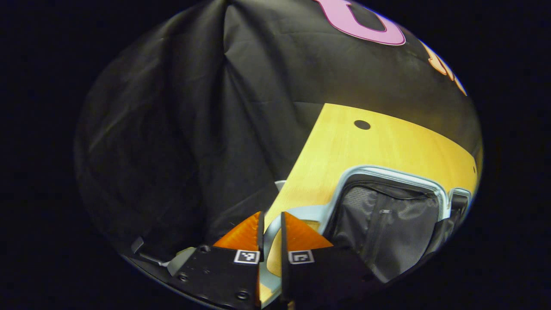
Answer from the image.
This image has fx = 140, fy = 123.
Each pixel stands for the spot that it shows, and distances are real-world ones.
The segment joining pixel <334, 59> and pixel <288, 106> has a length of 29.2 cm.
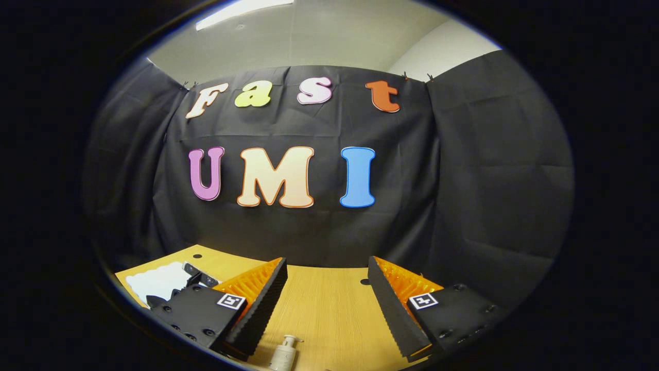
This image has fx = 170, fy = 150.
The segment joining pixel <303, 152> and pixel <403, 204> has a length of 58.0 cm.
